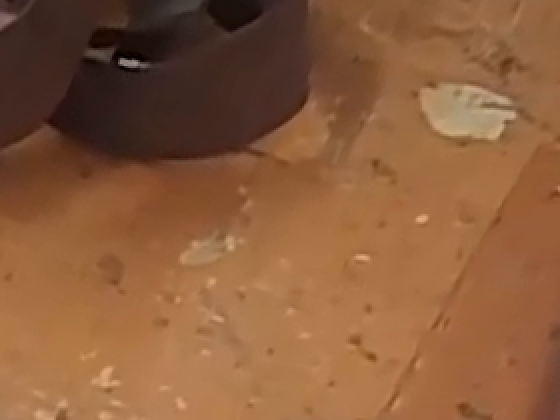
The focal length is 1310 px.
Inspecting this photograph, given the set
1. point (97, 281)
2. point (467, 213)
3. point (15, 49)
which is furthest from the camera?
point (467, 213)

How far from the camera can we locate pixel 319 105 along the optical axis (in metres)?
0.724

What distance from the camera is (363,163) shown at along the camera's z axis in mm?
695

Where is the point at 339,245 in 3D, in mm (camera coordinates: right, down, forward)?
(28, 17, 638)

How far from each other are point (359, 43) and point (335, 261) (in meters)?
0.199

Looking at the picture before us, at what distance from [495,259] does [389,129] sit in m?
0.109

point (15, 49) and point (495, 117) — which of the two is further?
point (495, 117)

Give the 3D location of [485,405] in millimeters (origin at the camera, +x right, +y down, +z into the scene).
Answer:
(88, 84, 568)

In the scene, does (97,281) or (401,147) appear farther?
(401,147)

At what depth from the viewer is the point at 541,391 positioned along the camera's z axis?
0.584 m

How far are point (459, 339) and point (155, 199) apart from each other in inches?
6.45

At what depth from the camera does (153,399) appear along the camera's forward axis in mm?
549

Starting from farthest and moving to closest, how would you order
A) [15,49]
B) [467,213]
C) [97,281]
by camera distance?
[467,213] > [97,281] > [15,49]

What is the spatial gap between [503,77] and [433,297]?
0.201 m

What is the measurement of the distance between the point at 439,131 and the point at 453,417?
211 millimetres

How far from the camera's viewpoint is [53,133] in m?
0.662

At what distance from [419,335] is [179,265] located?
115 millimetres

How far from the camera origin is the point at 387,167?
0.695m

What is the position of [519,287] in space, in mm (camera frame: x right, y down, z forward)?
(113, 37, 634)

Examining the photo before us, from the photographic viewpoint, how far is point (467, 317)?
608mm

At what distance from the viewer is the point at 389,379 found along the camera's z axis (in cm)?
57.6

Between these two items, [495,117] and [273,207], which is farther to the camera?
[495,117]

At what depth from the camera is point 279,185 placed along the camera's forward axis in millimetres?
668
